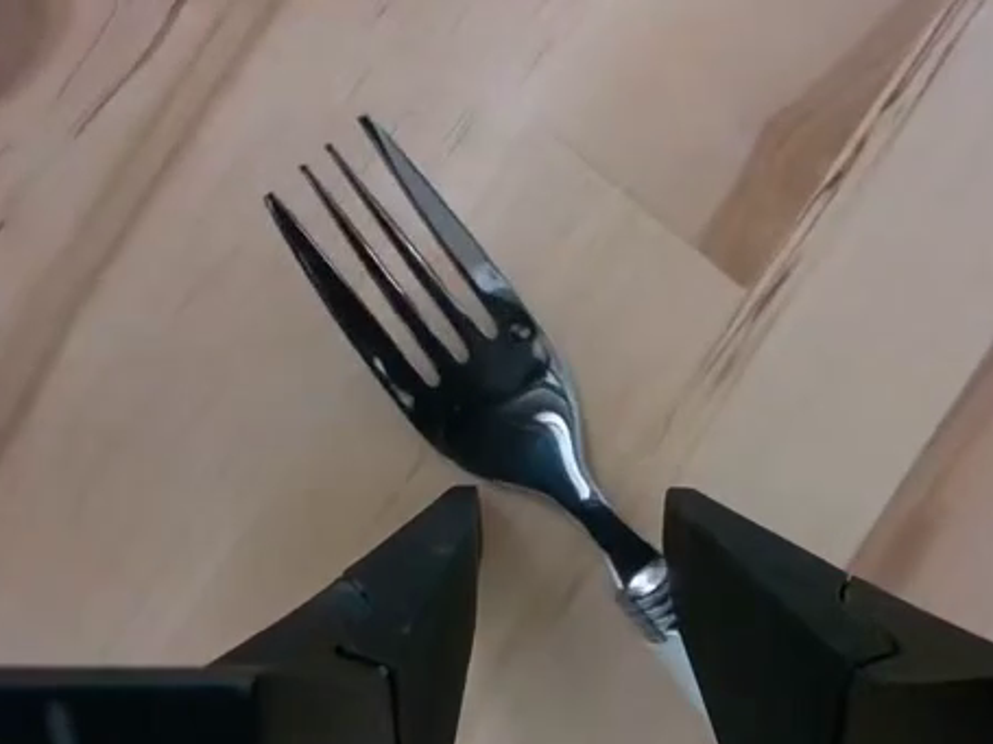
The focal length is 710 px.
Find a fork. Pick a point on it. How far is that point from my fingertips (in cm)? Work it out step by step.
Where the fingertips would meet: at (580, 522), depth ≈ 11.0 cm
Fork: at (494, 413), depth ≈ 9.9 cm
Ahead = object depth − fingertip depth = 9.9 − 11.0 = -1.1 cm
Right of the fingertips ≈ -1.3 cm
Down from the fingertips ≈ -1.7 cm
Straight-line distance = √(ahead² + right² + down²) = √((-1.1)² + (-1.3)² + (-1.7)²) = 2.4 cm
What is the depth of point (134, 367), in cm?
9.1
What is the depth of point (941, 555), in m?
0.117
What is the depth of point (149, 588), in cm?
9.4
